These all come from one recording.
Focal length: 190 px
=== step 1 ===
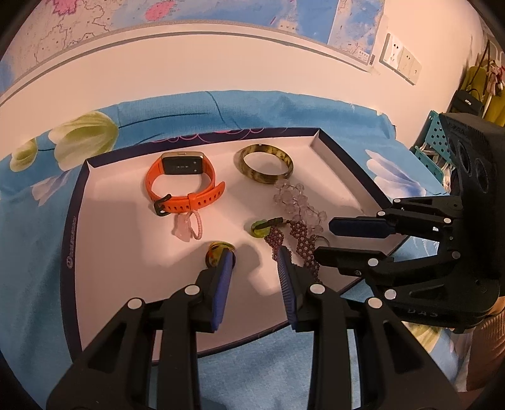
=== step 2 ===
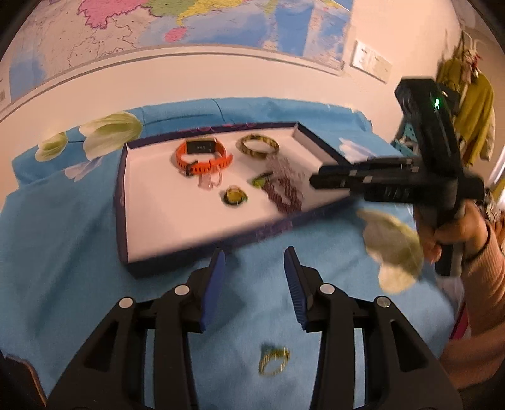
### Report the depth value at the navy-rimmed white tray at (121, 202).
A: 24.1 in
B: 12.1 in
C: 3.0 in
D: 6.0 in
D

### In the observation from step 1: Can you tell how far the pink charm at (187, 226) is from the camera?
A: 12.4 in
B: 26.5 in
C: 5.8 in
C

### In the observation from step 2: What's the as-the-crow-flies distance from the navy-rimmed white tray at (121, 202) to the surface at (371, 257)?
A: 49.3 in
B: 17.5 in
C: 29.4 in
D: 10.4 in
D

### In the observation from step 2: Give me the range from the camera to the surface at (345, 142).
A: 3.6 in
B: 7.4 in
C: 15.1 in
C

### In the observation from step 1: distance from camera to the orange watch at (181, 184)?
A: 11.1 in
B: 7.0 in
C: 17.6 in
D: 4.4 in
B

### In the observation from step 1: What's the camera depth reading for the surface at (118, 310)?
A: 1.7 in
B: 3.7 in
B

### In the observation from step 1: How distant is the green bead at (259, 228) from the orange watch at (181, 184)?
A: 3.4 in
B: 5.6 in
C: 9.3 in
A

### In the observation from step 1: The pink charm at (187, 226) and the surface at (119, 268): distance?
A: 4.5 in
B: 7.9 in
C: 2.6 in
C

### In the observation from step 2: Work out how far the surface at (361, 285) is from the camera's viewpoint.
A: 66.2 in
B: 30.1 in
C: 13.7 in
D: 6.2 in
D

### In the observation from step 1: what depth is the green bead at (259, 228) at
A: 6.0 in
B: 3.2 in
A

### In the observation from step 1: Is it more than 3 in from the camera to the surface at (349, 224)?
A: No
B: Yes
B

